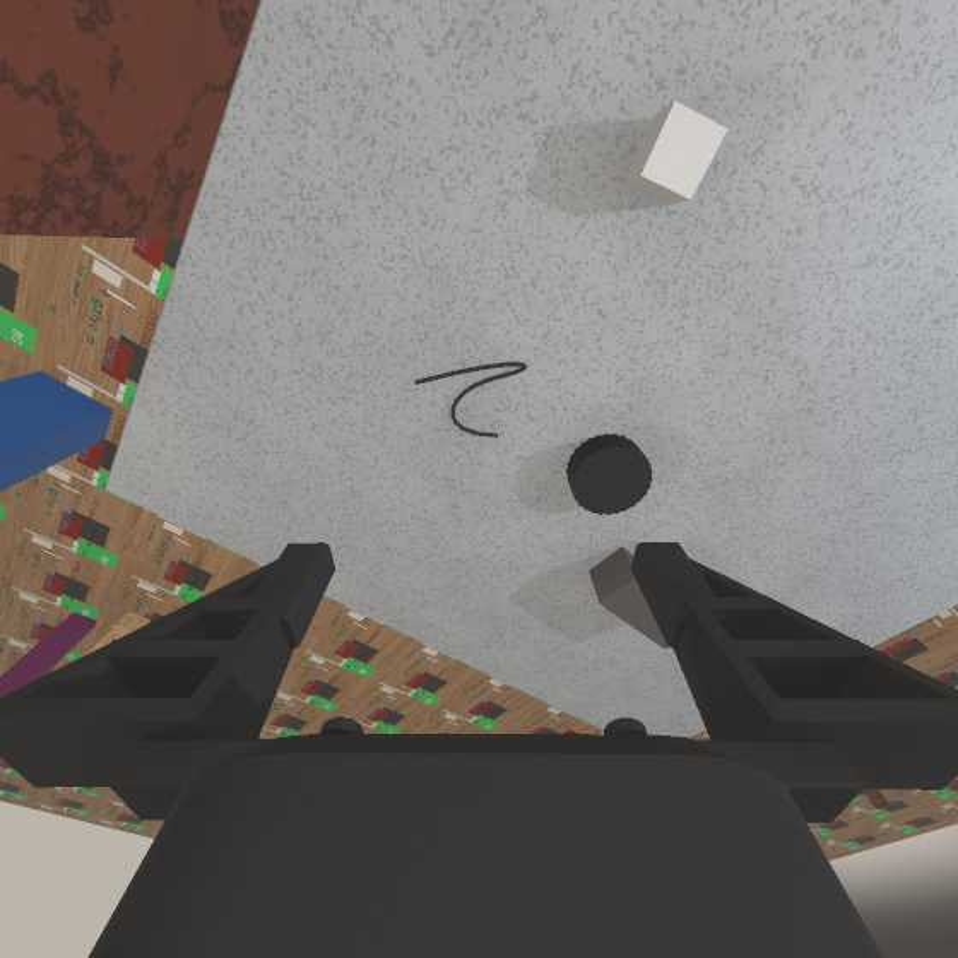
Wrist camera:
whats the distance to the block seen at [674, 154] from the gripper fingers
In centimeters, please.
About 21.2 centimeters.
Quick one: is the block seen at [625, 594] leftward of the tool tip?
No.
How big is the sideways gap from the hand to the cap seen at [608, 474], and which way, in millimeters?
90 millimeters right.
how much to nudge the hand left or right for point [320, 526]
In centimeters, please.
13.6 centimeters left.
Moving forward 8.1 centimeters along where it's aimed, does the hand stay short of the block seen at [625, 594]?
Yes.
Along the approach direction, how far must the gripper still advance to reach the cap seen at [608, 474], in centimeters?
About 16.9 centimeters.
